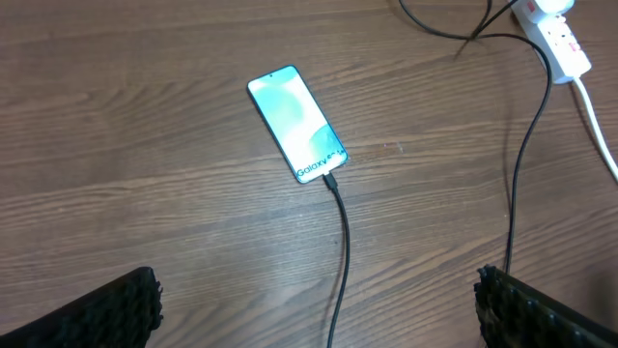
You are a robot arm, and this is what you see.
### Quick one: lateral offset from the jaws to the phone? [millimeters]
Left 11 millimetres.

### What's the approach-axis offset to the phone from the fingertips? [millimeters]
~326 millimetres.

